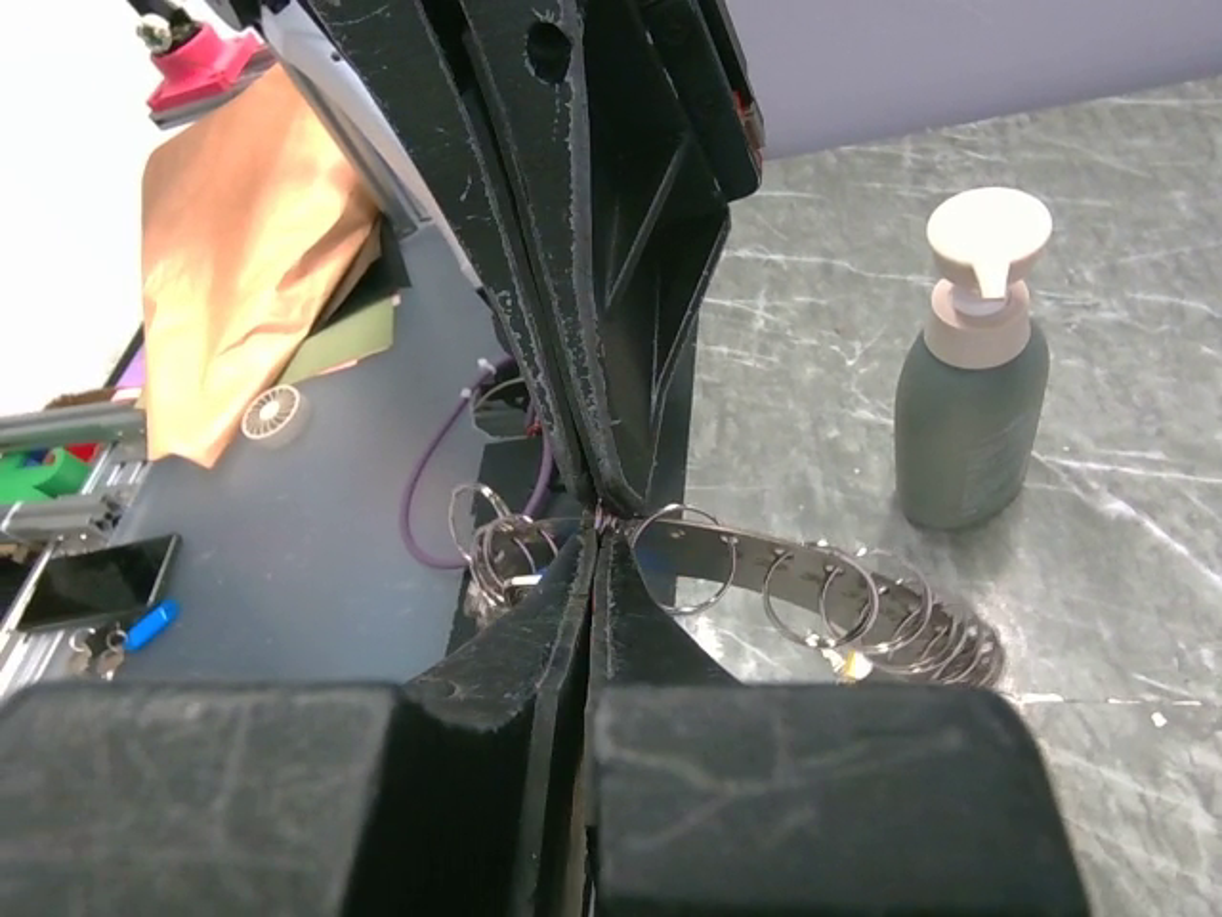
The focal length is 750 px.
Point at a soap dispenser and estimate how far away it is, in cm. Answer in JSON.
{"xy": [974, 377], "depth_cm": 35.3}
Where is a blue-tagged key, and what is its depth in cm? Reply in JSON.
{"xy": [163, 616], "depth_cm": 60.2}
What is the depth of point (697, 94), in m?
0.16
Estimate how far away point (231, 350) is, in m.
0.74
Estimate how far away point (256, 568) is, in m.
0.61
